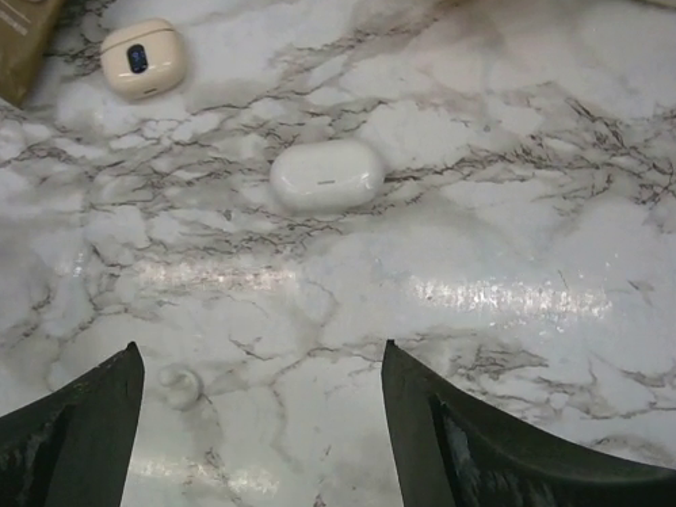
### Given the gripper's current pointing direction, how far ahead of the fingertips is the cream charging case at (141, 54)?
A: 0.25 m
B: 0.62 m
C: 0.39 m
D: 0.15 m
A

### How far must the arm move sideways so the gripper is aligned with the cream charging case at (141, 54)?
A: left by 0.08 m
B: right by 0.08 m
A

